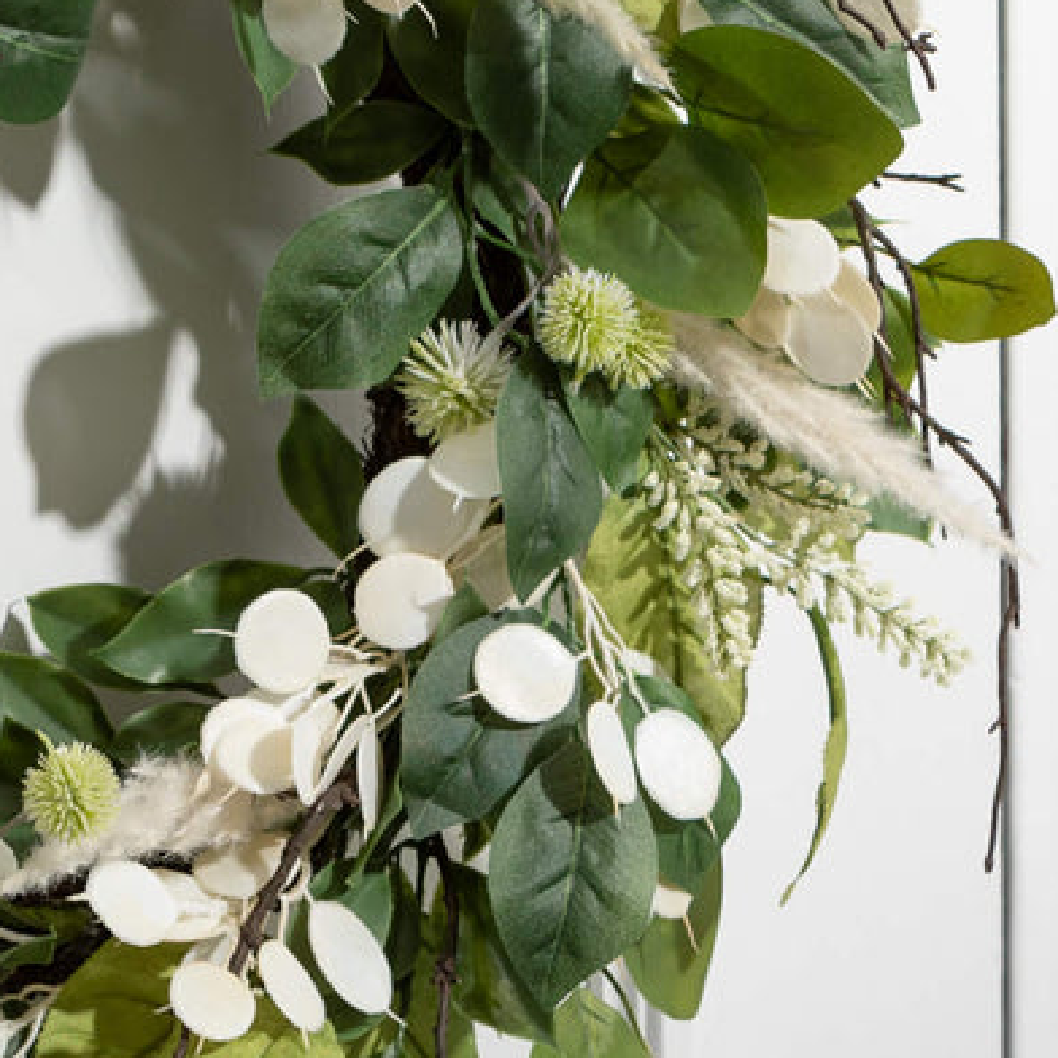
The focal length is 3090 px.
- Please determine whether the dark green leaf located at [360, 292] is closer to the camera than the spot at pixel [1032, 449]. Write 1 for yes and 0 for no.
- 1
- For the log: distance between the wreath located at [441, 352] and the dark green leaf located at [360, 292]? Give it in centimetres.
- 2.7 centimetres
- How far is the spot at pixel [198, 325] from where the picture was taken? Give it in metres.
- 0.902 metres
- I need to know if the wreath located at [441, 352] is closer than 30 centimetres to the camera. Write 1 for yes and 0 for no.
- 0
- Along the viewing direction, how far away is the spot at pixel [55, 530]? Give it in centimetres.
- 89.5 centimetres
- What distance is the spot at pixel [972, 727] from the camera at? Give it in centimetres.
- 96.6 centimetres
